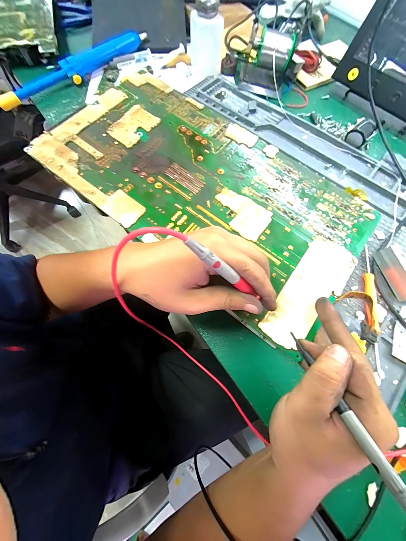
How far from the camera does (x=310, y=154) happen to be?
1.172 ft

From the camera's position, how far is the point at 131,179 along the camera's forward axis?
0.783ft

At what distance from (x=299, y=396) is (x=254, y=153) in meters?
0.27

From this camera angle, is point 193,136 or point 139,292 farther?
point 193,136

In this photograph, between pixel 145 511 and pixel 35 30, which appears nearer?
pixel 145 511

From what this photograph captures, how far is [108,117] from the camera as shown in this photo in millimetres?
266

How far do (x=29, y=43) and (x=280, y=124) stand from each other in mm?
545

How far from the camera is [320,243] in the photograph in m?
0.23

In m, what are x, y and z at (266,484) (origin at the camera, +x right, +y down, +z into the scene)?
(0.051, 0.173, 0.163)

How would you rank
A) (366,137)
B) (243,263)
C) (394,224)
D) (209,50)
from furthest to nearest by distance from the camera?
(209,50)
(366,137)
(394,224)
(243,263)

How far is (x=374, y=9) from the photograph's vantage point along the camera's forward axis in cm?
32.8

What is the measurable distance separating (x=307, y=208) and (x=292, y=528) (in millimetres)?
287

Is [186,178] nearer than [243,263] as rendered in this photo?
No

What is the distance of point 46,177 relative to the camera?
1.32 metres

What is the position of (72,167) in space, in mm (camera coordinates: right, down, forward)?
(-156, -123, 240)

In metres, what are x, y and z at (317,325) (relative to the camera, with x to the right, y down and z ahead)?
(0.114, 0.054, 0.200)

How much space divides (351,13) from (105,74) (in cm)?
64.7

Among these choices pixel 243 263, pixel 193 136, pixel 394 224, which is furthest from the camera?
pixel 394 224

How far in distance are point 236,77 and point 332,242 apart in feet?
1.50

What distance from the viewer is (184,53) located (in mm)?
436

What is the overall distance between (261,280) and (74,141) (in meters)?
0.28

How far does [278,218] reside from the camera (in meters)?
0.23

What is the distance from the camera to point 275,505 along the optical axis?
15.2cm
